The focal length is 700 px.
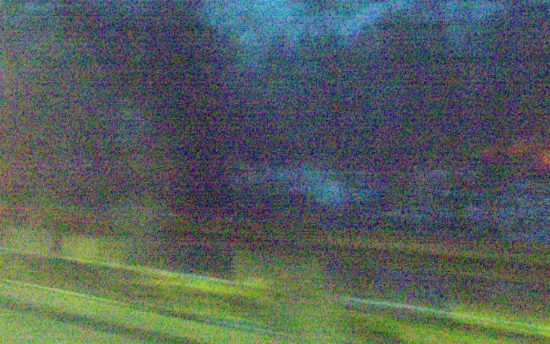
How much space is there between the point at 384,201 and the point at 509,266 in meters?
32.9

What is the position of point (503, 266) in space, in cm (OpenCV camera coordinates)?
(167, 67, 549)

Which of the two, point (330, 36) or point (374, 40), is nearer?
point (374, 40)

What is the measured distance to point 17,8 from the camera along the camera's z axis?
35925 millimetres

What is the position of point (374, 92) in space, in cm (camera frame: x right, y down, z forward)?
(465, -375, 3423)

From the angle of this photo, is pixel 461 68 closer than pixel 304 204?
Yes

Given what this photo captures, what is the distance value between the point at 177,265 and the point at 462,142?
17789 mm

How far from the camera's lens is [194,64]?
143ft

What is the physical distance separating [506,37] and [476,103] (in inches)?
139

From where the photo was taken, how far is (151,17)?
37754 mm

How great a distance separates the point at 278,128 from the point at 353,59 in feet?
114

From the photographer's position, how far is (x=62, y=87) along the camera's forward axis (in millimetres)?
34658

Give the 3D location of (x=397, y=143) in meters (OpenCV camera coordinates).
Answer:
(6.32, -1.49, 37.81)

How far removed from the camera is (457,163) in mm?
35455

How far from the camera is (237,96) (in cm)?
7108

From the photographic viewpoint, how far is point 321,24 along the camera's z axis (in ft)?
128

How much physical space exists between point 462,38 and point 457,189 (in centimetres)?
708

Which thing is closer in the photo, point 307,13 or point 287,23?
point 307,13

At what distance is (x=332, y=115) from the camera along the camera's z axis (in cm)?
3599

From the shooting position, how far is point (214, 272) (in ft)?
155

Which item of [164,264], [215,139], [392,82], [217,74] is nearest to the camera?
[392,82]

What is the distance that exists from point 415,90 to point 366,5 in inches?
242

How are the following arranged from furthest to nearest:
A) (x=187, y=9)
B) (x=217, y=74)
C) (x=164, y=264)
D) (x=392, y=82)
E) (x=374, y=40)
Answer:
(x=217, y=74) → (x=187, y=9) → (x=164, y=264) → (x=392, y=82) → (x=374, y=40)
